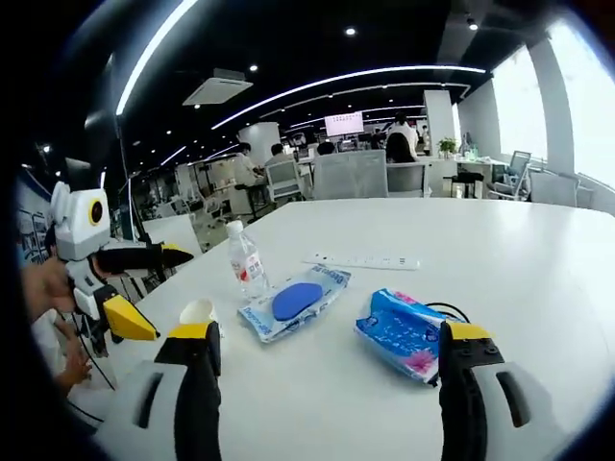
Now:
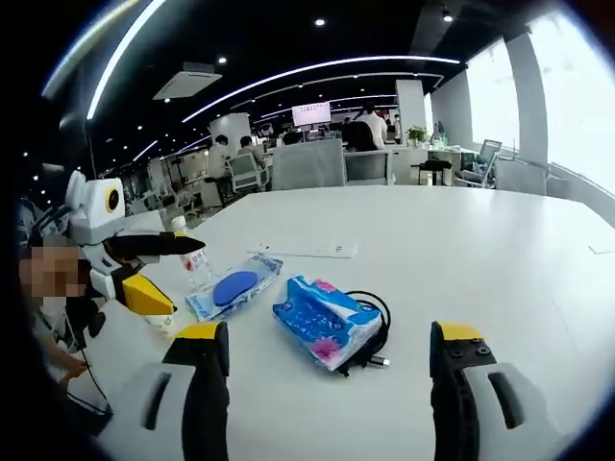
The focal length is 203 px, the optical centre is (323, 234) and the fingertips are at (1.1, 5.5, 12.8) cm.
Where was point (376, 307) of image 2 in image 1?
[457, 318]
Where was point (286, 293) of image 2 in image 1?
[370, 307]
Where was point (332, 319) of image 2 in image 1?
[425, 331]
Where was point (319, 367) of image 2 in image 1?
[412, 380]
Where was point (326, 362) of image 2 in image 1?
[422, 374]
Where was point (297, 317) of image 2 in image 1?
[387, 332]
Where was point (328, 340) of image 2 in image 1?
[423, 353]
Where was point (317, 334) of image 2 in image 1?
[412, 348]
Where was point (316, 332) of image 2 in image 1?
[411, 346]
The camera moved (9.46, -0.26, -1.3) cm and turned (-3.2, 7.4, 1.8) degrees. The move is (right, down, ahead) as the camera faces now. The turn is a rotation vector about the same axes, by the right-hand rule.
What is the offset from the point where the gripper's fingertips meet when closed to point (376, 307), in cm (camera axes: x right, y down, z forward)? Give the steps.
In image 1: (457, 318)
Lens distortion: too large to triangulate
Depth: about 30.5 cm
Right of the camera: about 8.5 cm
Down from the camera: about 11.9 cm
Offset = (right, down, depth) - fingertips = (8.5, 11.9, 30.5) - (1.1, 5.5, 12.8) = (7.4, 6.4, 17.7) cm
Is that point where the fingertips would close? no
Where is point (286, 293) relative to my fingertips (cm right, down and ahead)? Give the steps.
In image 1: (370, 307)
Lens distortion: too large to triangulate
Depth: about 30.9 cm
Right of the camera: about -5.8 cm
Down from the camera: about 9.5 cm
Offset = (right, down, depth) - fingertips = (-5.8, 9.5, 30.9) - (1.1, 5.5, 12.8) = (-6.9, 4.0, 18.1) cm
Is that point where the fingertips would close? no
